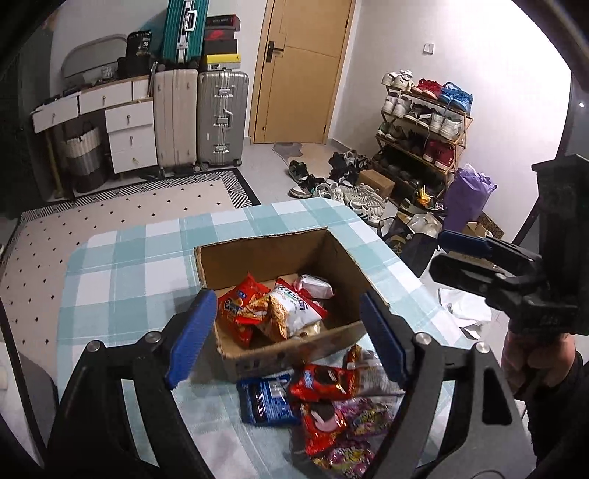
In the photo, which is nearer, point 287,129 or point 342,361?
point 342,361

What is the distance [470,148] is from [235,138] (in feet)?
5.71

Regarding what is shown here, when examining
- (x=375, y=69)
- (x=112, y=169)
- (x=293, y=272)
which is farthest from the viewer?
(x=375, y=69)

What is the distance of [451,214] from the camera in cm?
116.8

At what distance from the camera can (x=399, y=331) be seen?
81 mm

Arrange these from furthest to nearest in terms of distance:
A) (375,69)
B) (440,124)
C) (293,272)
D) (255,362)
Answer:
(375,69), (440,124), (293,272), (255,362)

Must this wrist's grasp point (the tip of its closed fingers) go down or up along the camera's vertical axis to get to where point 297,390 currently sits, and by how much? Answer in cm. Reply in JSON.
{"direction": "down", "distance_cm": 14.3}

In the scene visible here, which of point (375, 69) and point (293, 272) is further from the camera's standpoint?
point (375, 69)

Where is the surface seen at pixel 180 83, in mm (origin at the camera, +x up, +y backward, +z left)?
(930, -1088, 685)

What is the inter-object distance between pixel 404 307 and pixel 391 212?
124.5 cm

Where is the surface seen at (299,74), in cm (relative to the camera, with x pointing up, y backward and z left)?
(153.3, -184.5, -10.5)

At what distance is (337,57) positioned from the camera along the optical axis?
1.85 meters

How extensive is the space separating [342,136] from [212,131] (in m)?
1.53

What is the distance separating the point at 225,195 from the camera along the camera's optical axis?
4.423ft

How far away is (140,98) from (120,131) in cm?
24.7

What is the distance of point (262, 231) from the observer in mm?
473

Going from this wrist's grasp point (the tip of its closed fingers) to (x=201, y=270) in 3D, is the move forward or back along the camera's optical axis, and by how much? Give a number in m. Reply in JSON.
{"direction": "forward", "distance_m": 0.116}

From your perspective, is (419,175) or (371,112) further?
(371,112)

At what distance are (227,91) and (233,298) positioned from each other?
1453mm

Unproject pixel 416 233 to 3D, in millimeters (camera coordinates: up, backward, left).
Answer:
(-11, -926, -589)

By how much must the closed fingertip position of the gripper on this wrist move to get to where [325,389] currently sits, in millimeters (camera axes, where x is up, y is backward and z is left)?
(-140, -74, -41)

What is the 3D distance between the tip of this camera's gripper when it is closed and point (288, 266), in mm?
231

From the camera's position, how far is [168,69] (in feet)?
3.39

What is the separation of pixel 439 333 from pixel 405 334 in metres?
0.37

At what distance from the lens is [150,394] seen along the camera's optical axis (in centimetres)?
4.5

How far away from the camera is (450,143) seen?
1.12 metres

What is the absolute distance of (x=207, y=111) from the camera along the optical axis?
130.0cm
